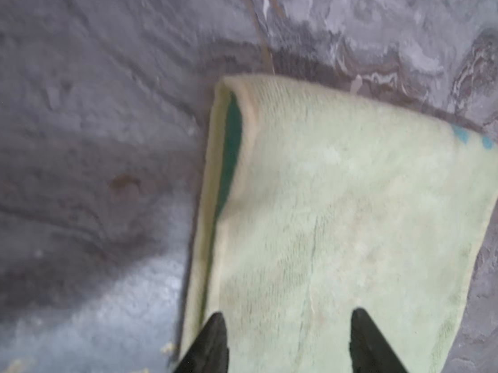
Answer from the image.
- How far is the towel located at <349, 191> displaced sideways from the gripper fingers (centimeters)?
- Right 3.2 cm.
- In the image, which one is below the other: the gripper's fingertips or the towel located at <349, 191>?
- The gripper's fingertips.
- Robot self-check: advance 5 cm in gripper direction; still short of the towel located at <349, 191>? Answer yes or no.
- Yes.
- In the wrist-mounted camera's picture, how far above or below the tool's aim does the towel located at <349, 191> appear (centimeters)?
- Up 0.4 cm.
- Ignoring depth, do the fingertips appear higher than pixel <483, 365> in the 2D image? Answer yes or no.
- Yes.
